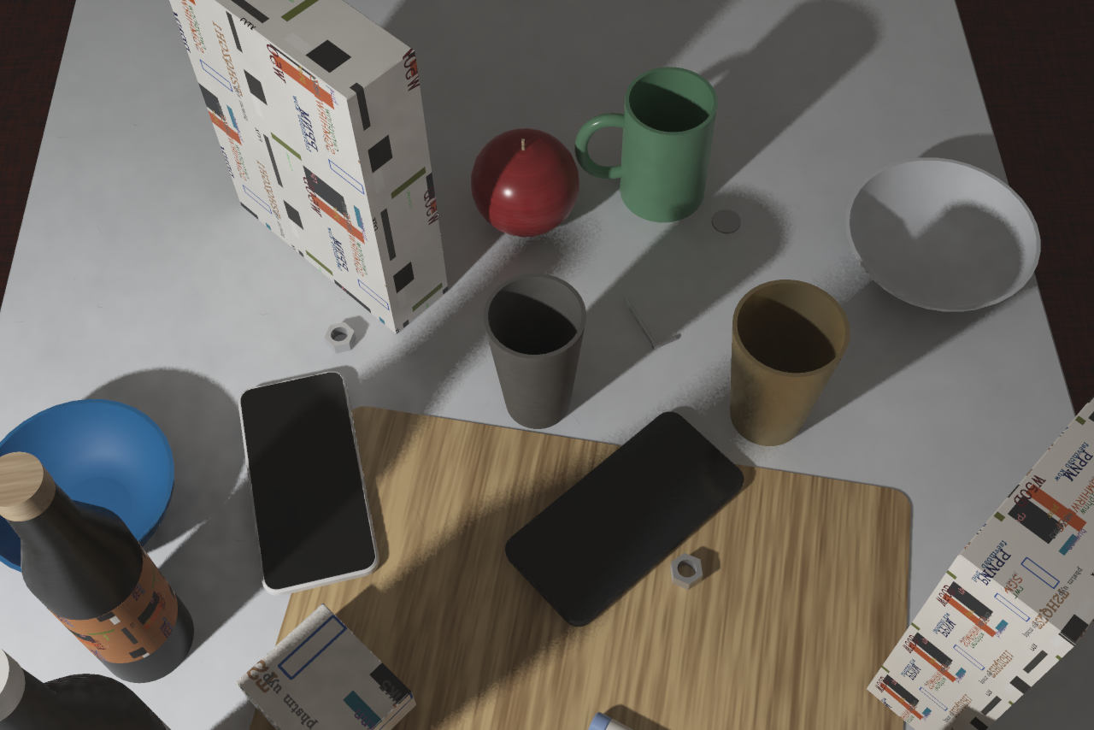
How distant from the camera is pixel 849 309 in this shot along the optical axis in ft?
3.056

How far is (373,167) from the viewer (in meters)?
0.774

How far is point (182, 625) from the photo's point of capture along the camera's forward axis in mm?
781

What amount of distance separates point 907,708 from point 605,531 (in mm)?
218

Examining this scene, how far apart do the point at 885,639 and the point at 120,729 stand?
47.2cm

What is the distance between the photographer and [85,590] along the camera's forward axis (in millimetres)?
667

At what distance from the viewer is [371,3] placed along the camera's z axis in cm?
111.1

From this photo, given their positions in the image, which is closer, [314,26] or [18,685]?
[18,685]

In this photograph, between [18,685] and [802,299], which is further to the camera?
[802,299]

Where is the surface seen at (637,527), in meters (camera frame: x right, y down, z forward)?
(0.060, 0.109, 0.830)

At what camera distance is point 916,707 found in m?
0.742

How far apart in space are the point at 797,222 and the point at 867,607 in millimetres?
318

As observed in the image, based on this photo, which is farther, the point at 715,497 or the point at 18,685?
the point at 715,497

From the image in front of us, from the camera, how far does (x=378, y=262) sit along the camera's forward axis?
852mm

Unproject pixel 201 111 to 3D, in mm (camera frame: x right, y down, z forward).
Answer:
(-292, -214, 1045)

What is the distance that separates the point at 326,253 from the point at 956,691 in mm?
525

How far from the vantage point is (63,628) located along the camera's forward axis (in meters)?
0.808
